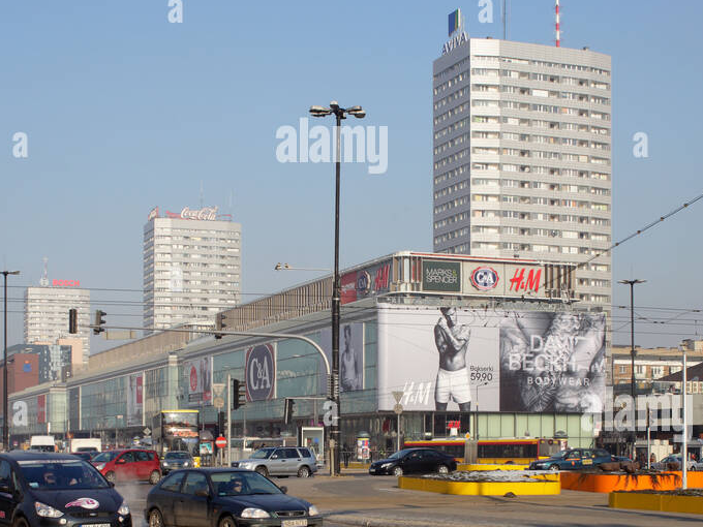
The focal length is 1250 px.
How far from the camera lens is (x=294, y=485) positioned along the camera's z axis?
45.3 metres

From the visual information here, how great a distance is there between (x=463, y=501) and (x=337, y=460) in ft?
56.0

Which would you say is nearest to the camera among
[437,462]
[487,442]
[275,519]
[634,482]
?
[275,519]

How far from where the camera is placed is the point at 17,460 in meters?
20.4

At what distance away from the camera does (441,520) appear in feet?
85.2

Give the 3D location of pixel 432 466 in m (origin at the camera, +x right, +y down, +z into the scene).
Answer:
(3.74, 9.35, 58.24)

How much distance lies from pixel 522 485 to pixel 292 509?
65.6ft

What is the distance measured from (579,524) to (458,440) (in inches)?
1705

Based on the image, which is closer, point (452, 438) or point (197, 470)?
point (197, 470)

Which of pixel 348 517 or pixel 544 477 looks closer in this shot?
pixel 348 517

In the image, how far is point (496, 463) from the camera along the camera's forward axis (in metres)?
59.4

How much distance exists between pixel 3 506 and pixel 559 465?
123 ft

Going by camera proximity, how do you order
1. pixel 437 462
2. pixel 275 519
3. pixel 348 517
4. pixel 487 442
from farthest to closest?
pixel 487 442 > pixel 437 462 > pixel 348 517 > pixel 275 519

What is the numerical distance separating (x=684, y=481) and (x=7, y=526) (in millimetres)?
22402

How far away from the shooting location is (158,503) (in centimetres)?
2291

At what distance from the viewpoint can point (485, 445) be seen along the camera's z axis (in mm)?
72512

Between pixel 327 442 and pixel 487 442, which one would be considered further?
pixel 487 442

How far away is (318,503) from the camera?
114ft

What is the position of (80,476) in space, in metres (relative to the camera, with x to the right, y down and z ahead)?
(-4.44, 3.48, 20.53)

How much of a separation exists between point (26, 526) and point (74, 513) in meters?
0.87

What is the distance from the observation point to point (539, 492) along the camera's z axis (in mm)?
39619

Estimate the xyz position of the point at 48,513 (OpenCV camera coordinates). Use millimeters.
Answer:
(-4641, 3809, 19233)

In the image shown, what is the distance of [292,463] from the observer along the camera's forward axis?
55762 millimetres
